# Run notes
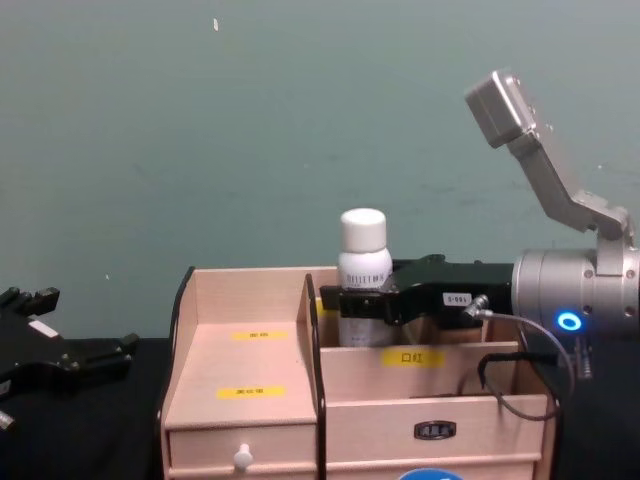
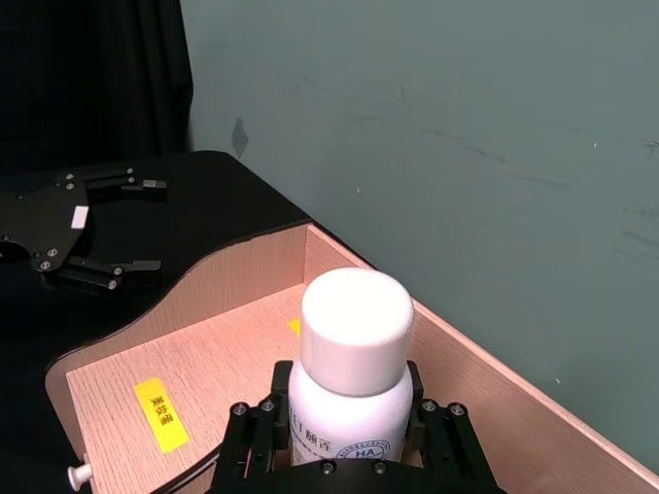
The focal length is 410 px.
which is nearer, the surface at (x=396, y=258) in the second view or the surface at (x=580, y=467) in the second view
The surface at (x=580, y=467) in the second view
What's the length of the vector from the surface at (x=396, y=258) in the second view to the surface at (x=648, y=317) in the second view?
Approx. 24.9 cm
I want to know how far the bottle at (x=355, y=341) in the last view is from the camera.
Approx. 11.0 cm
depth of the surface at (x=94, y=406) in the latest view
Approx. 21.9 cm
